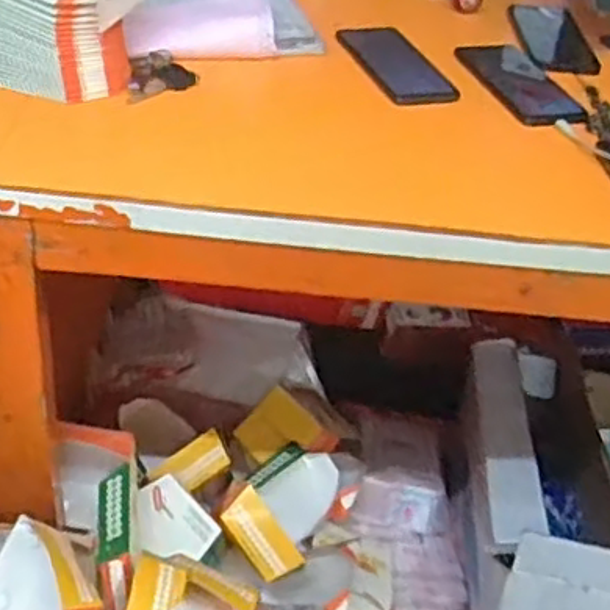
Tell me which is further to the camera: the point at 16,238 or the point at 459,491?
the point at 459,491

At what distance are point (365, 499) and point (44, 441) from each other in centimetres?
55.7

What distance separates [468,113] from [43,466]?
0.53 m

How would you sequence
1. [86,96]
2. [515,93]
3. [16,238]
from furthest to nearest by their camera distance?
[515,93], [86,96], [16,238]

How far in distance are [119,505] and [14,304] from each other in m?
0.24

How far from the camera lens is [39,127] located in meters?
0.74

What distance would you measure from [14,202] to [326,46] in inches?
15.82

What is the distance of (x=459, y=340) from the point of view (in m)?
1.56

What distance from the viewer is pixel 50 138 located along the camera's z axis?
74.6cm

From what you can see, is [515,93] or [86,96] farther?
[515,93]

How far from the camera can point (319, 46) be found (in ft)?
2.99

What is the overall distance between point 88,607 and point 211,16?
0.58m

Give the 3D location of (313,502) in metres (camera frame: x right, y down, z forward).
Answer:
(0.010, 0.255, 1.175)

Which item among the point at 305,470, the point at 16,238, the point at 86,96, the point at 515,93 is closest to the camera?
the point at 16,238

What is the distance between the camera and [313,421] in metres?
1.19

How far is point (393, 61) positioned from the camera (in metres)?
0.92

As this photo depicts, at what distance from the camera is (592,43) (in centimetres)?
101.9

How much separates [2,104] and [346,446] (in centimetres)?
66.5

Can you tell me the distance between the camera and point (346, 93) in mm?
866

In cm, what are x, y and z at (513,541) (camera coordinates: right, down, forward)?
(22.6, 25.4, 99.0)

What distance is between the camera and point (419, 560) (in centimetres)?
126.0

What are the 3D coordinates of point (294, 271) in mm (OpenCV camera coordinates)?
(-9, -30, 752)

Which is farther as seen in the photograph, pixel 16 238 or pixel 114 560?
pixel 114 560
